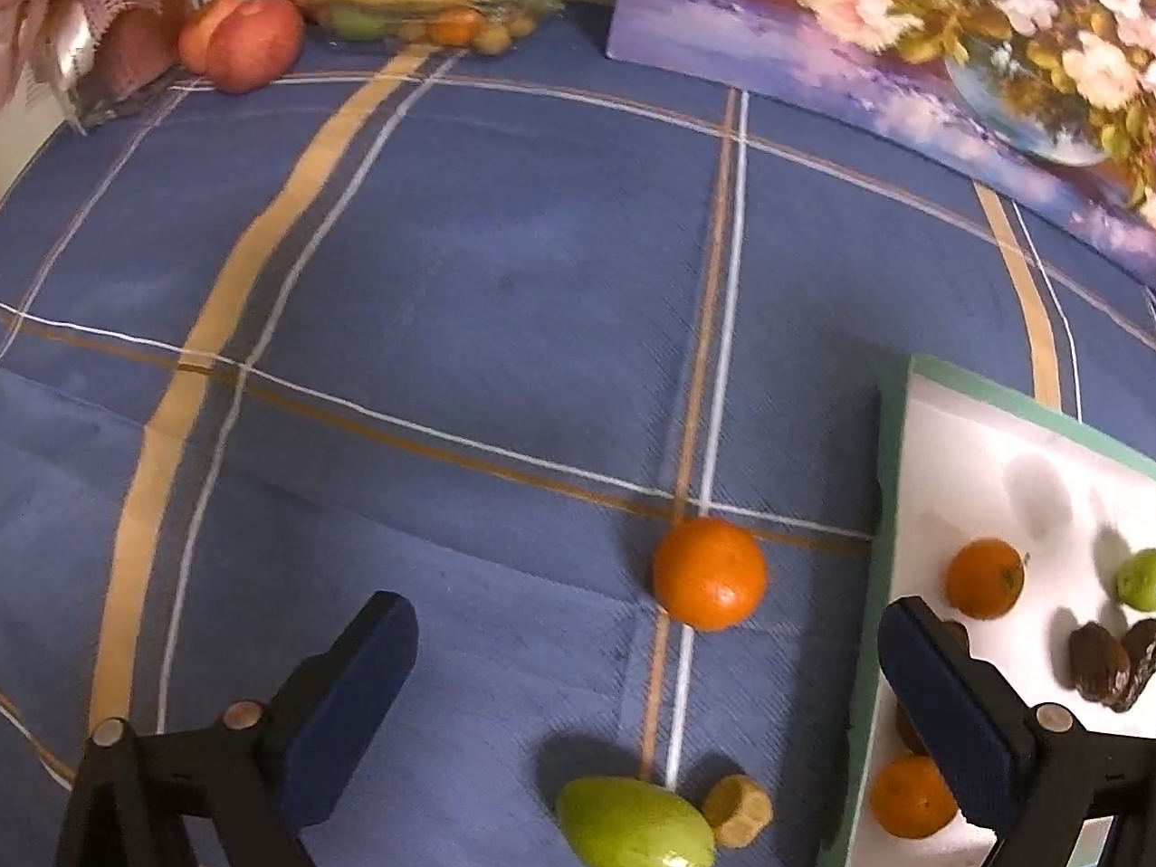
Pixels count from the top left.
Q: If someone blew on the red apple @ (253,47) from the side facing away from the middle of the photo, which way would it drift in the image, right or left?
A: right
Q: Suppose the green fruit @ (631,832) got nudged directly away from the red apple. Would it move to the left or right in the image?
A: right
Q: A laser rangefinder at the camera fires one pulse that strikes both the green fruit @ (631,832) and the red apple. Does the reflection off the green fruit @ (631,832) come back later?
A: no
Q: When a scanner sweeps this picture from top to bottom, does it reach the red apple earlier than the orange @ (706,562)?
A: yes
